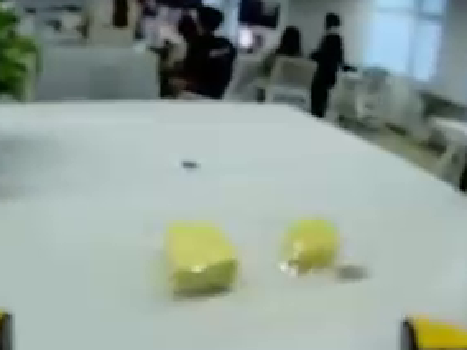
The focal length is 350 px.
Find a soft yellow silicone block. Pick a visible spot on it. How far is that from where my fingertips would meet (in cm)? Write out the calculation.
Where the fingertips would meet: pixel (199, 292), depth ≈ 12.4 cm
Soft yellow silicone block: pixel (201, 255), depth ≈ 36.4 cm
Forward = object depth - fingertip depth = 36.4 - 12.4 = 24.0 cm
Right of the fingertips ≈ -0.3 cm
Down from the fingertips ≈ 5.3 cm
Straight-line distance = √(forward² + right² + down²) = √(24.0² + (-0.3)² + 5.3²) = 24.6 cm
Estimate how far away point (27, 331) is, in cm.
26.6
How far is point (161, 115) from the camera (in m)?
1.024
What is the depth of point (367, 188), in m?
0.692
